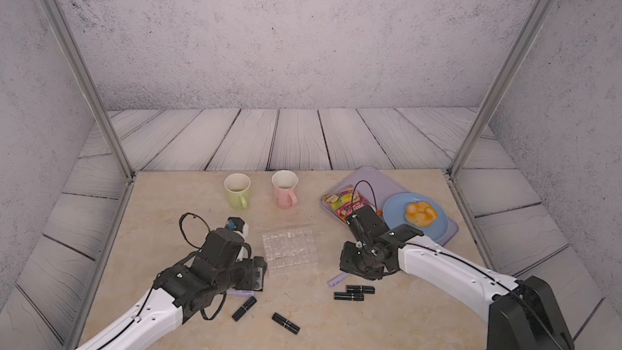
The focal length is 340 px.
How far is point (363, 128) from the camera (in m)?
1.131
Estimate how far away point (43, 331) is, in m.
0.813
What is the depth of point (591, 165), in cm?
73.2
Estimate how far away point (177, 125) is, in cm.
112.3
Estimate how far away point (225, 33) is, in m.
0.907
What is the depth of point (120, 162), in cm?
120.6
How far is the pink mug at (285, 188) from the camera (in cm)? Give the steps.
Edge pixels: (285, 169), (285, 208)
True size: about 12.4 cm
Apparent size = 208 - 169 = 39 px
Depth = focal length * true size / apparent size = 340 * 12.4 / 39 = 108.1 cm
